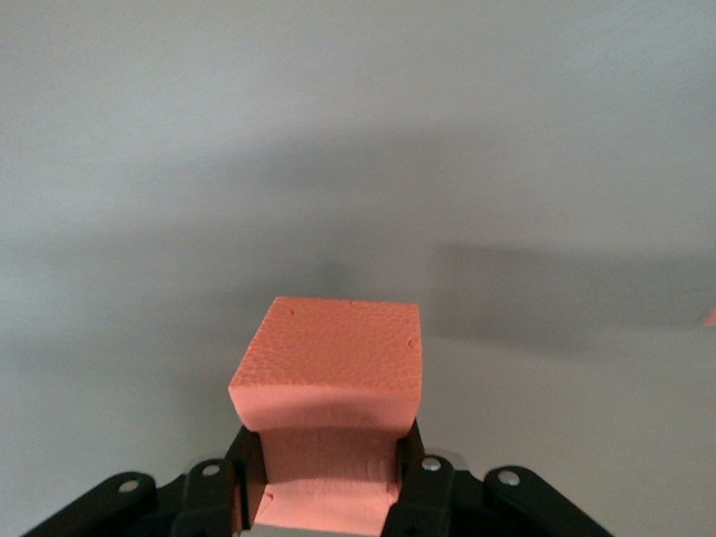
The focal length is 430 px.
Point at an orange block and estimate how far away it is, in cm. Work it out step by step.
Location: (324, 385)
Opposite edges: (236, 409), (413, 421)
Span in the image = √((413 - 236)² + (421 - 409)²) = 177 px
Actual span ≈ 5.4 cm
Distance from the camera = focal length × actual span / span in the image = 430 × 5.4 / 177 = 13.1 cm
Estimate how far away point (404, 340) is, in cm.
14.3
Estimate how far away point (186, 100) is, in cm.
27.2
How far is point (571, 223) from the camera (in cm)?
24.2
